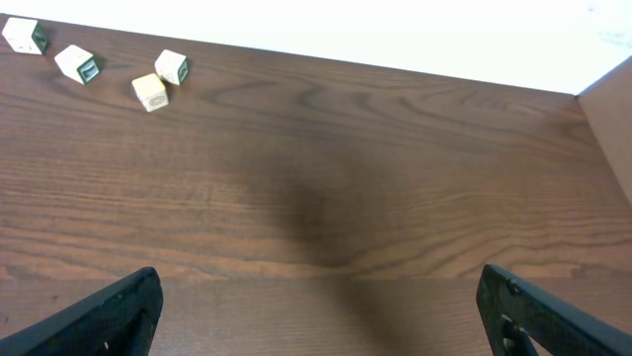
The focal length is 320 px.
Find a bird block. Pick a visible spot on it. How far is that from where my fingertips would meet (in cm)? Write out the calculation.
Where the fingertips would meet: pixel (312, 294), depth ≈ 9.5 cm
Bird block: pixel (148, 85), depth ≈ 40.8 cm
Ahead = object depth − fingertip depth = 40.8 − 9.5 = 31.3 cm
Right of the fingertips ≈ -21.0 cm
Down from the fingertips ≈ -15.1 cm
Distance = √(ahead² + right² + down²) = √(31.3² + (-21.0)² + (-15.1)²) = 40.6 cm
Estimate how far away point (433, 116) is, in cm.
52.5
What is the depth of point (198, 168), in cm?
40.2
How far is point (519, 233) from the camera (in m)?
0.456
